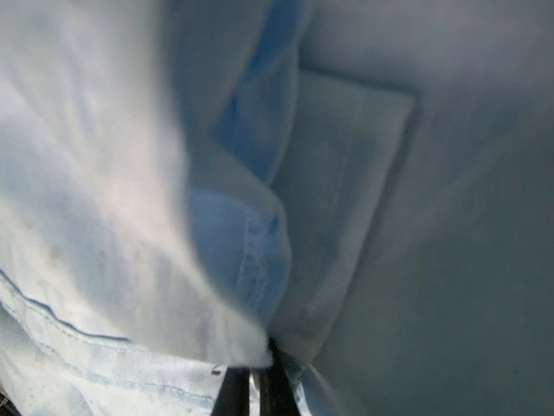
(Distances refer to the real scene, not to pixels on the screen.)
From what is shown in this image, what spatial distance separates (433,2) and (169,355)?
12.8 cm

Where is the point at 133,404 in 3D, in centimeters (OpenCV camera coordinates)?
(-6.8, 8.7, 11.4)

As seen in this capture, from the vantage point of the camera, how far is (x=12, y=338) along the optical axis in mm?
123

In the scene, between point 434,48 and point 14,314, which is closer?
point 434,48

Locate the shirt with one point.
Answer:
(78, 181)

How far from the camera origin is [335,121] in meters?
0.067

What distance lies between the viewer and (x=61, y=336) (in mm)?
101

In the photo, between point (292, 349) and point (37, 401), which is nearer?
point (292, 349)

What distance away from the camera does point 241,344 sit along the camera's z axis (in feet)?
0.293

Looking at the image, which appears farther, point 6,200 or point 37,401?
point 37,401

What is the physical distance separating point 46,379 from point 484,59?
21.3 cm

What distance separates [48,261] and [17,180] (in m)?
0.026

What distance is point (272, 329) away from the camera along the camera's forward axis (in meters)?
0.094

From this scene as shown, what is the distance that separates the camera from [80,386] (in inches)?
4.72

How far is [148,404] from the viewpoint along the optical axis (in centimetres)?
11.2

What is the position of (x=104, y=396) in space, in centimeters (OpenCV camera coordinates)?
(-8.4, 8.6, 11.6)

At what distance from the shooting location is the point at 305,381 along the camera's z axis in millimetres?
96

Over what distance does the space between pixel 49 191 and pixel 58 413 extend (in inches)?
5.53
